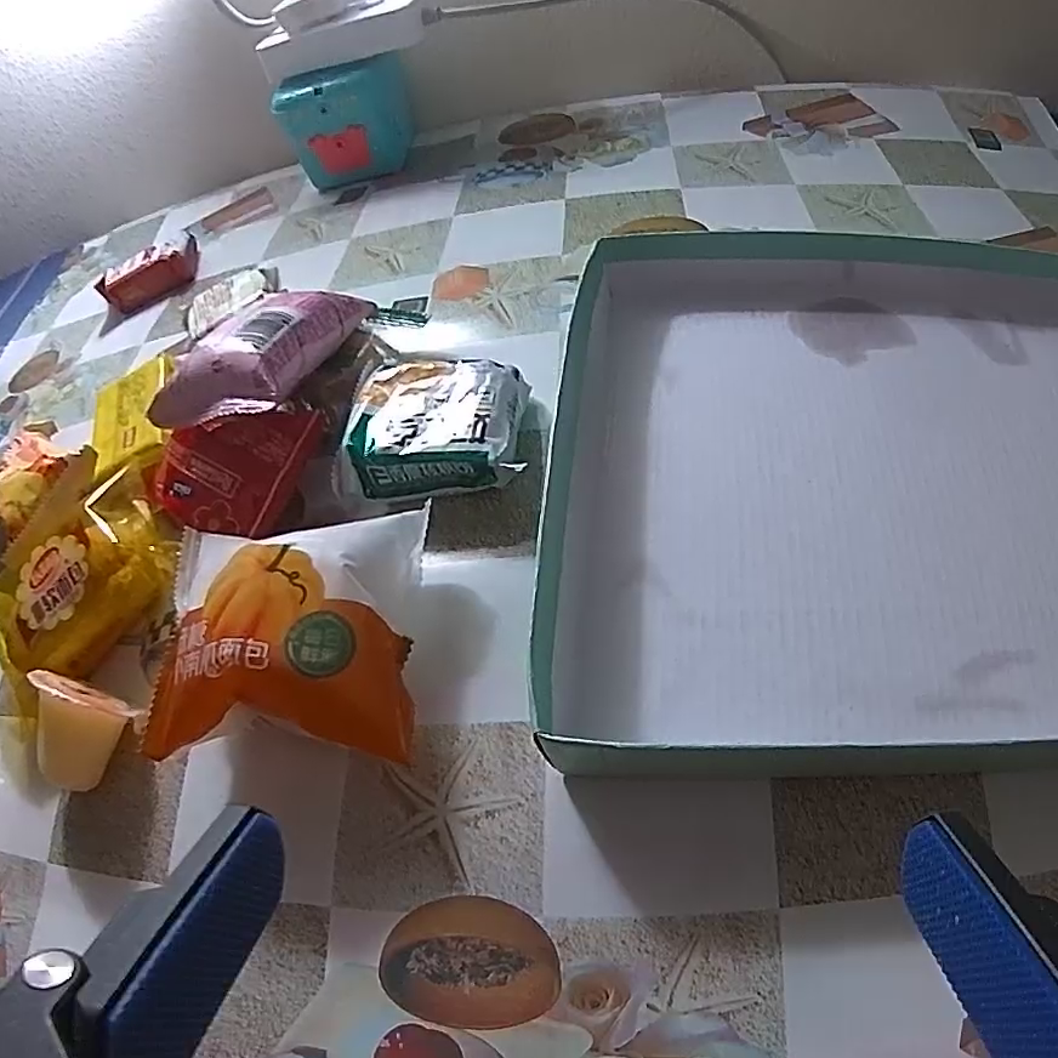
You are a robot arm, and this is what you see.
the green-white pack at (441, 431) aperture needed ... 7 cm
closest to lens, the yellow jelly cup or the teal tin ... The yellow jelly cup
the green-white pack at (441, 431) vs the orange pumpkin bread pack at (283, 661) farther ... The green-white pack
